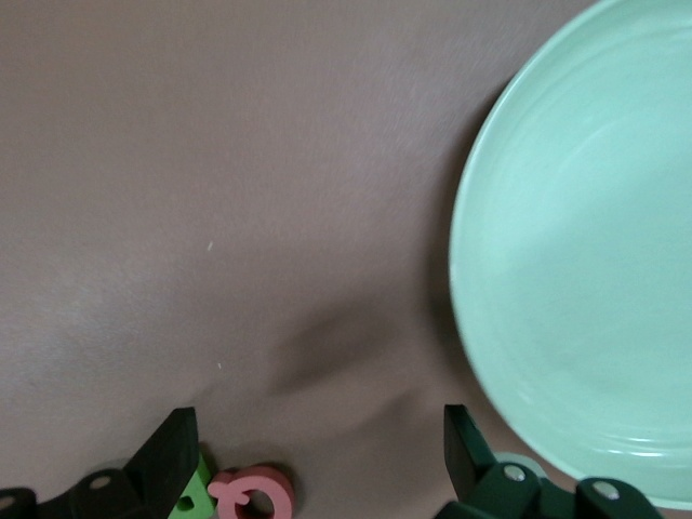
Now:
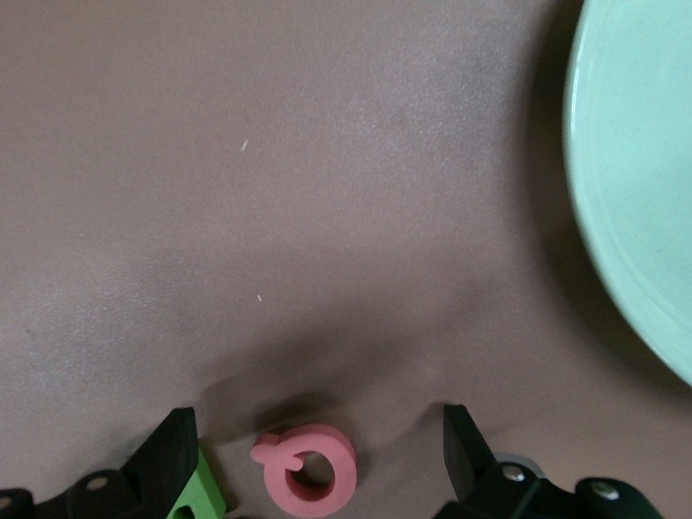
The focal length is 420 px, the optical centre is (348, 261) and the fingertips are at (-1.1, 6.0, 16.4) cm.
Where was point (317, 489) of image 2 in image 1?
[261, 517]
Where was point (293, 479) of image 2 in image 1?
[241, 511]
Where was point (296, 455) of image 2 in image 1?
[244, 492]
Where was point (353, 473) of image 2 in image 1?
[288, 506]
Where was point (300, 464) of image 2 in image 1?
[246, 499]
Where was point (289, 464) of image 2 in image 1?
[238, 499]
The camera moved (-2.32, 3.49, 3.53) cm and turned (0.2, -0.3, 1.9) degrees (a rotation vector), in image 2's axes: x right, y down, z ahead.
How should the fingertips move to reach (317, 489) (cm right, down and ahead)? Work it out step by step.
Match in image 1: (261, 517)
Lens distortion: small
Corrected for the turn = (261, 517) rotated by (-0.2, 0.3, -1.9) degrees = (272, 521)
Shift in x = 272 - 317 = -45 px
Pixels from centre = 272 - 348 = -76 px
Depth = (focal length * move right - pixels from centre * move ahead) / shift = (420 * (-2.32) - (-76) * 3.53) / (-45) = (-974.4 - (-268.28)) / (-45) = -706.12 / (-45) = 15.7 cm
Right of the camera = (x - centre x) * depth / focal length = (317 - 348) * 15.7 / 420 = -1.2 cm
Down from the camera = (y - centre y) * depth / focal length = (489 - 261) * 15.7 / 420 = 8.5 cm
From the fingertips = (right, down, depth) - fingertips = (-1.2, 8.5, 15.7) - (-1.1, 6.0, 16.4) = (-0.1, 2.5, -0.7) cm
Between the fingers? no
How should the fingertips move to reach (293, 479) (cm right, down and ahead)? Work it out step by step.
Match in image 1: (241, 511)
Lens distortion: small
Corrected for the turn = (241, 511) rotated by (-0.2, 0.3, -1.9) degrees = (251, 516)
Shift in x = 251 - 293 = -42 px
Pixels from centre = 251 - 348 = -97 px
Depth = (focal length * move right - pixels from centre * move ahead) / shift = (420 * (-2.32) - (-97) * 3.53) / (-42) = (-974.4 - (-342.41)) / (-42) = -631.99 / (-42) = 15.0 cm
Right of the camera = (x - centre x) * depth / focal length = (293 - 348) * 15.0 / 420 = -2.0 cm
Down from the camera = (y - centre y) * depth / focal length = (479 - 261) * 15.0 / 420 = 7.8 cm
From the fingertips = (right, down, depth) - fingertips = (-2.0, 7.8, 15.0) - (-1.1, 6.0, 16.4) = (-0.9, 1.8, -1.4) cm
Between the fingers? maybe
